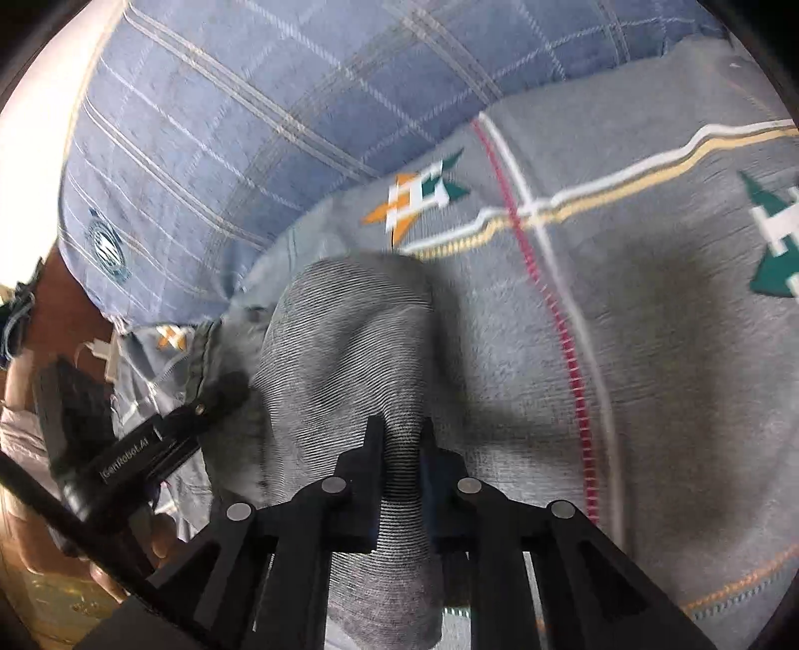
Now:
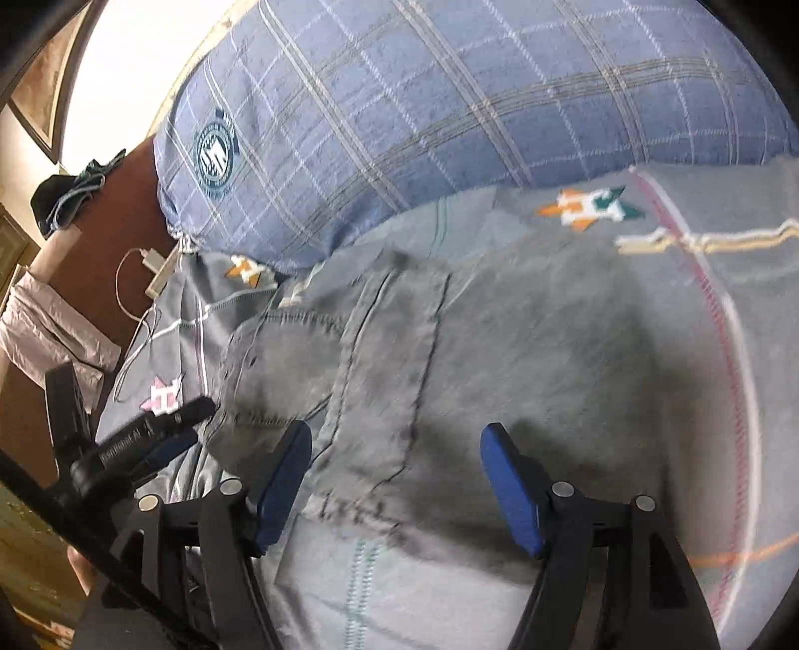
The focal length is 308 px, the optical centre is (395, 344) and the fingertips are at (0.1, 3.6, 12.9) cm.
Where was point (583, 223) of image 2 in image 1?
[404, 223]
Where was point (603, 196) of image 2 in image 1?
[433, 174]
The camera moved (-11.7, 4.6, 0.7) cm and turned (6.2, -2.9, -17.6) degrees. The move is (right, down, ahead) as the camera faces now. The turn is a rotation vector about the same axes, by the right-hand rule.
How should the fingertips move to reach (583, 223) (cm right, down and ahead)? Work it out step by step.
In image 1: (404, 223)
Lens distortion: too large to triangulate
Depth ~ 20.3 cm
Right of the camera ~ 15.4 cm
Down from the camera ~ -9.9 cm
Offset = (right, down, depth) - fingertips = (15.4, -9.9, 20.3) - (0.1, 3.6, 12.9) = (15.3, -13.5, 7.4) cm
Would closing now pinch that exact spot? no
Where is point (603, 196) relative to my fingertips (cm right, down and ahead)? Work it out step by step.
In image 1: (433, 174)
Lens distortion: too large to triangulate
Depth ~ 20.7 cm
Right of the camera ~ 18.9 cm
Down from the camera ~ -13.5 cm
Offset = (right, down, depth) - fingertips = (18.9, -13.5, 20.7) - (0.1, 3.6, 12.9) = (18.8, -17.1, 7.8) cm
Would closing now pinch that exact spot? no
